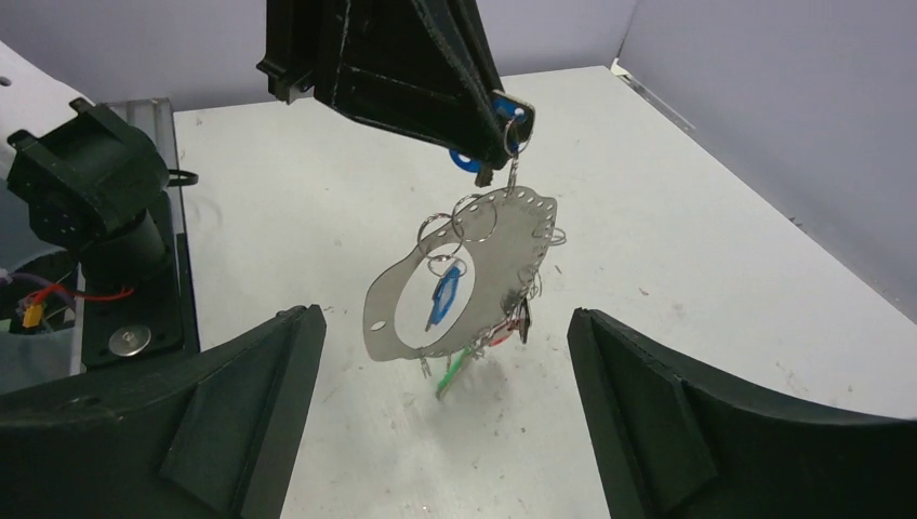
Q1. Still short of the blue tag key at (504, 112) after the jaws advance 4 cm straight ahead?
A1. yes

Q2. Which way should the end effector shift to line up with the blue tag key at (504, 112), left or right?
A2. right

